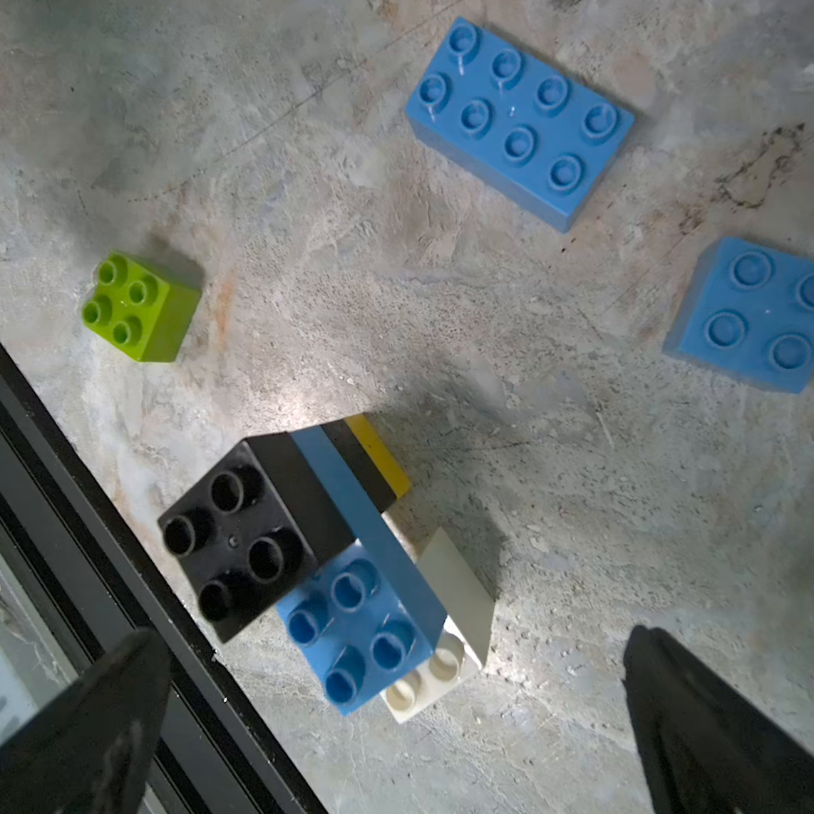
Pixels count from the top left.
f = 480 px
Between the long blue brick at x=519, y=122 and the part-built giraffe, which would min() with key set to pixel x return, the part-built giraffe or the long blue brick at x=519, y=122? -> the part-built giraffe
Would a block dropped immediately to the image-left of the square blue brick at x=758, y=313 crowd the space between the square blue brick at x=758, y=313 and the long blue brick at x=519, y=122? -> yes
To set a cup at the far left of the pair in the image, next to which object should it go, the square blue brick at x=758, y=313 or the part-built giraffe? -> the part-built giraffe
